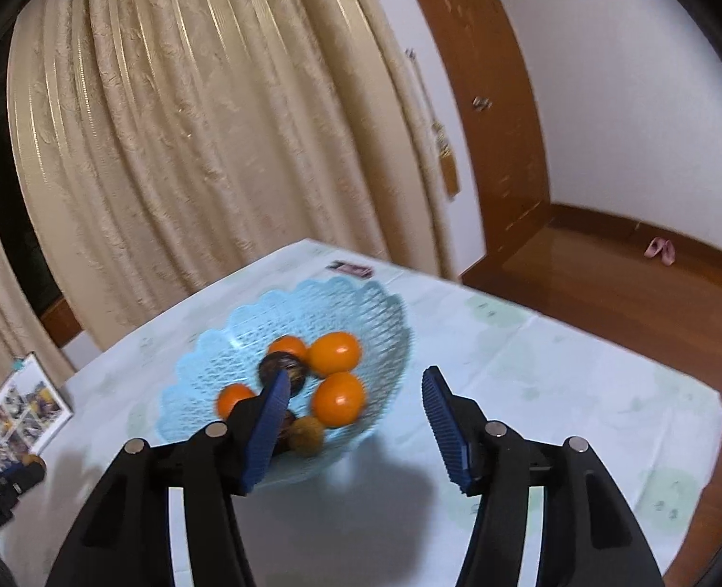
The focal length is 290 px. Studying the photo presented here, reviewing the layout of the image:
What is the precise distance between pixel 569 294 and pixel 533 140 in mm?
1108

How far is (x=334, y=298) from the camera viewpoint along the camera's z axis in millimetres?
280

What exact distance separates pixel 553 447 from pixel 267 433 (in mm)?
91

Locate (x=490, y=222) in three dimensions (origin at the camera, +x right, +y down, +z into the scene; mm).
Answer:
(704, -388, 1456)

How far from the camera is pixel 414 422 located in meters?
0.18

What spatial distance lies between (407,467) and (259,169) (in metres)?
0.80

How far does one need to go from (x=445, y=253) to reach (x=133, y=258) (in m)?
0.98

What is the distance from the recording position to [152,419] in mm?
252

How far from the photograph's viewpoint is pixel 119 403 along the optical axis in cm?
29.1

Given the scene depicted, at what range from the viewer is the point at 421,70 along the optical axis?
3.148 feet

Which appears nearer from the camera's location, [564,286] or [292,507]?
[292,507]

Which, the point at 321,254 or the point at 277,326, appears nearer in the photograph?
the point at 277,326

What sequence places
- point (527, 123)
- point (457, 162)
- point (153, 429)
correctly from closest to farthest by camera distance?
point (153, 429)
point (457, 162)
point (527, 123)

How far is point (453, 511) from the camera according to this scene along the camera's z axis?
12.0 centimetres

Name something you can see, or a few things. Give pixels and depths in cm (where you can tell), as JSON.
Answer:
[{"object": "booklet", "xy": [21, 415]}, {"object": "small brown fruit", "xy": [308, 434], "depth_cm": 17.0}, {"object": "small card", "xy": [349, 268]}, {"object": "dark fruit", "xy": [284, 362]}, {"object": "basket", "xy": [243, 331], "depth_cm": 28.0}]

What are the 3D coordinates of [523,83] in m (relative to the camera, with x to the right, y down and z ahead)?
(1.121, -1.438, 1.395)

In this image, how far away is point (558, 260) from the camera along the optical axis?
154.6 cm

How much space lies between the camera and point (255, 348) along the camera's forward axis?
0.912 ft
